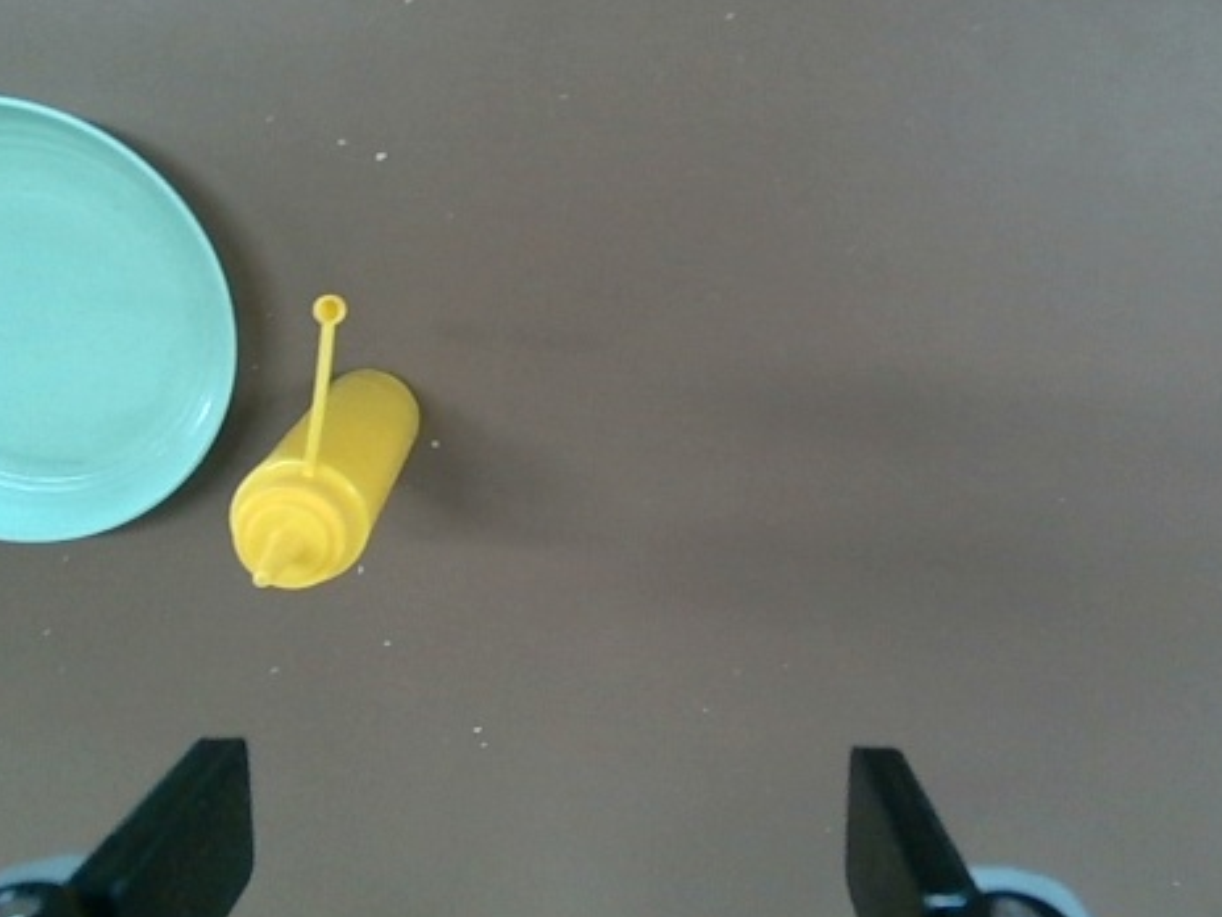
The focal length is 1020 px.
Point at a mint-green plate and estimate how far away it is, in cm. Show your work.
Pixel: (6, 346)
Edge pixels: (6, 98), (6, 538)
Size in the image = 538 - 98 = 440 px
Real size ≈ 19.8 cm
Distance = focal length × real size / size in the image = 1020 × 19.8 / 440 = 45.9 cm
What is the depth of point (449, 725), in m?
0.532
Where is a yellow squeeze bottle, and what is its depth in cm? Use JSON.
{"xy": [306, 509], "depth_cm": 34.2}
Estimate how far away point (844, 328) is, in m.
0.491
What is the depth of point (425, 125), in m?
0.455
